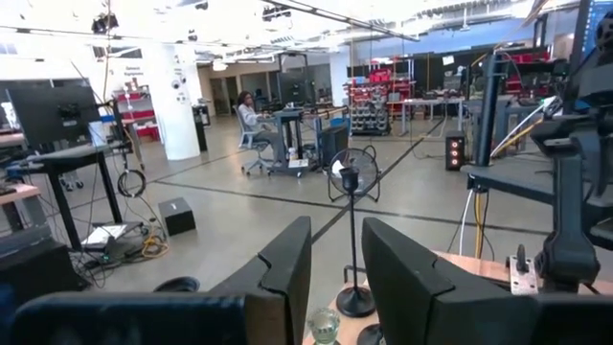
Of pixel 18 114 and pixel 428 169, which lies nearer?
pixel 18 114

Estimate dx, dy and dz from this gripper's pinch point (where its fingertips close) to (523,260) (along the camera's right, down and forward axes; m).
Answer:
(0.522, 0.192, 0.655)

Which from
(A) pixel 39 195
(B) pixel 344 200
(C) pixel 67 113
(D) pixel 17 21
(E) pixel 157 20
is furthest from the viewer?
(E) pixel 157 20

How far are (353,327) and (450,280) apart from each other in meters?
0.456

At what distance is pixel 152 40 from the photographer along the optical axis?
488.0 centimetres

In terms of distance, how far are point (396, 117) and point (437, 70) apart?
3.609 ft

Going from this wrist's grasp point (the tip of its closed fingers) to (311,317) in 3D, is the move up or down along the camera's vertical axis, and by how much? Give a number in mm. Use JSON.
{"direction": "down", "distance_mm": 153}

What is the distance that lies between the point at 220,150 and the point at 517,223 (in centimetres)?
485.6

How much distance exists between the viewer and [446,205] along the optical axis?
9.930 ft

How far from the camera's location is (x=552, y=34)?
4563mm

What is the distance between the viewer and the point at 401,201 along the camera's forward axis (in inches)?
127.07

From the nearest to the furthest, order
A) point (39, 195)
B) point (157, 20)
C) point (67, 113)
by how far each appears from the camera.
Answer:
point (39, 195), point (67, 113), point (157, 20)

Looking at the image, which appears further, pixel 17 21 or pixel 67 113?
pixel 17 21

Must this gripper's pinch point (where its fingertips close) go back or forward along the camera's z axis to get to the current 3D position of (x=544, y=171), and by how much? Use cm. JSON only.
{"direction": "forward", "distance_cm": 91.9}

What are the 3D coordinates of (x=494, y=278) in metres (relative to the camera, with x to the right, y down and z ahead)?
(0.445, 0.247, 0.738)

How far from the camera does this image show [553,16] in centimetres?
451.2

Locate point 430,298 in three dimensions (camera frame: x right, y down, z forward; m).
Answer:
(0.023, 0.024, 0.059)

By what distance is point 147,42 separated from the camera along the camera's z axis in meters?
4.876

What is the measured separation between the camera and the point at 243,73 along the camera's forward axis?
549.7 centimetres

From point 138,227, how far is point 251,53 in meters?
3.631

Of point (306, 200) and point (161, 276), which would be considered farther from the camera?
point (306, 200)

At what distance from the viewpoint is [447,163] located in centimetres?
392.0

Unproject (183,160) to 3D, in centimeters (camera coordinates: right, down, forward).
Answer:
(-223.3, -26.4, 550.0)

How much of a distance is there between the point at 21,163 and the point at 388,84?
4897 mm

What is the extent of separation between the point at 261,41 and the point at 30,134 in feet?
12.554

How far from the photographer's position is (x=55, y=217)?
9.249 feet

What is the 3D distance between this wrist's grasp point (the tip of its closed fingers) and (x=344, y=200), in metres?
3.299
